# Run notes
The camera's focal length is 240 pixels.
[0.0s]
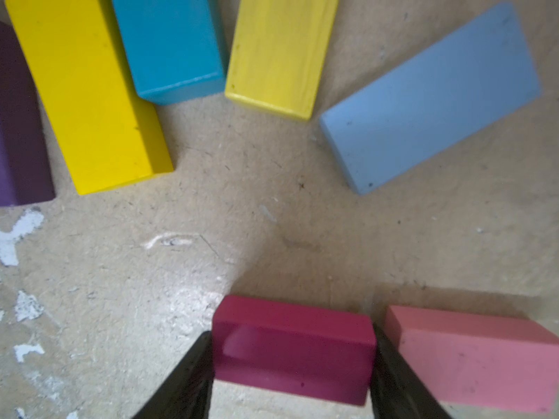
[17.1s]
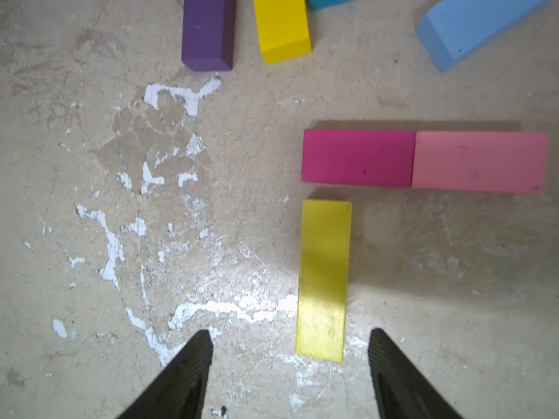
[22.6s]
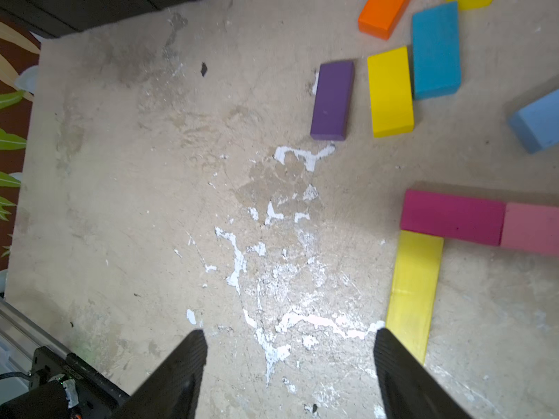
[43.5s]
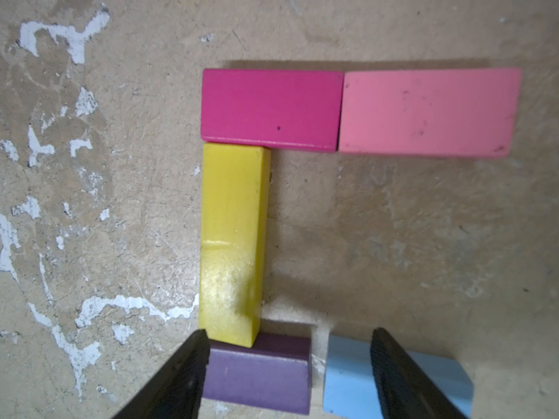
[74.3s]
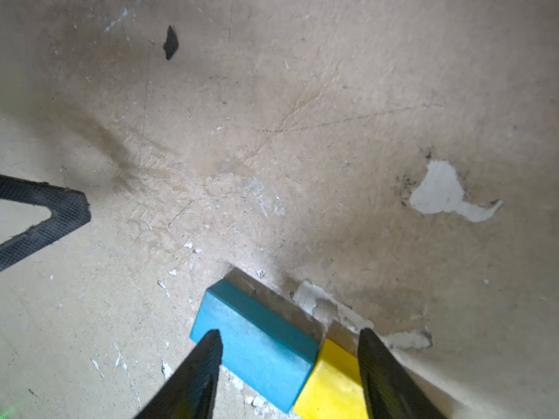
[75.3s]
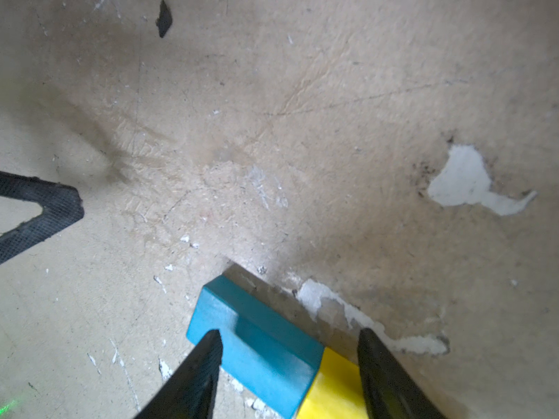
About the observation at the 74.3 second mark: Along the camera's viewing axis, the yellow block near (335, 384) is 10.0cm out.
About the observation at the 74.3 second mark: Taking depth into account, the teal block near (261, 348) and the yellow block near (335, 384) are 3.5cm apart.
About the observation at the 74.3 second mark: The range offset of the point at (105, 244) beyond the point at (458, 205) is 6.8cm.
